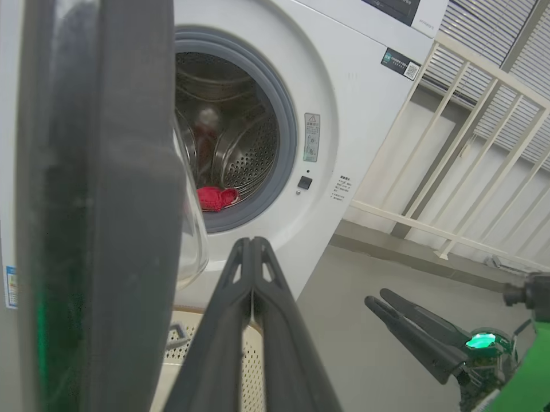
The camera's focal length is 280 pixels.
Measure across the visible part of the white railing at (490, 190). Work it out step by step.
Physical span ~ 85.7 cm
Endpoints: (460, 243), (545, 98)
Span in the image = sqrt((545 - 460)**2 + (243 - 98)**2) = 168 px
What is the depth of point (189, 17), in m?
0.390
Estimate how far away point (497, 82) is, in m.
1.230
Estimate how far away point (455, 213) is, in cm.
164.1
